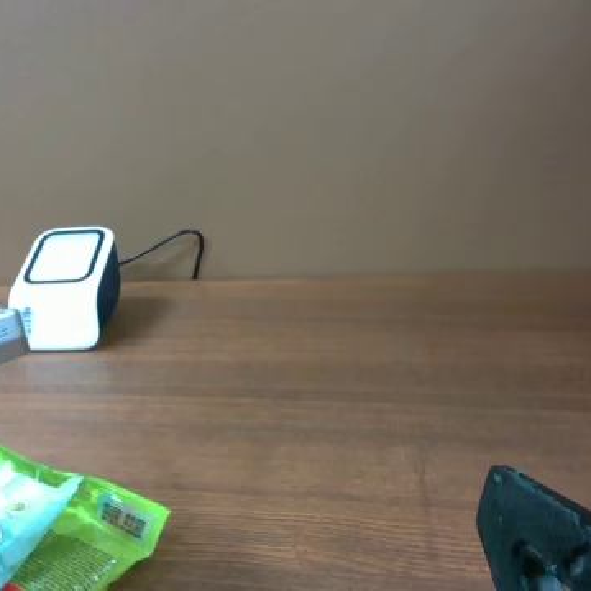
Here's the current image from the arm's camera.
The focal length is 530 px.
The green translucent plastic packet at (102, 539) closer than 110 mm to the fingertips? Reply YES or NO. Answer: NO
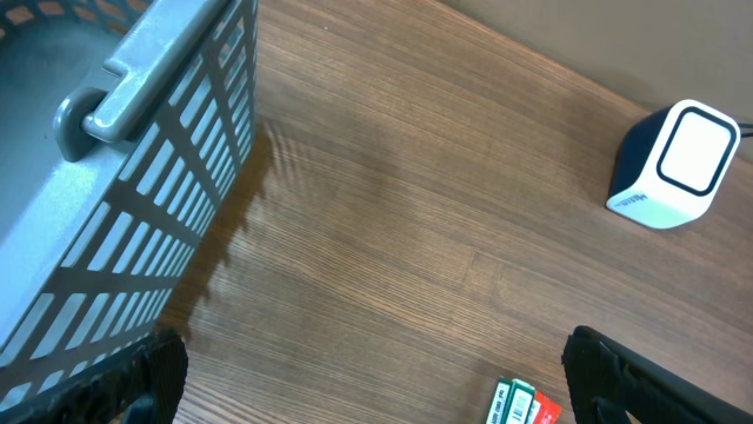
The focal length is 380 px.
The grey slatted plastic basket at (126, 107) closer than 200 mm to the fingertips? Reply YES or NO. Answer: YES
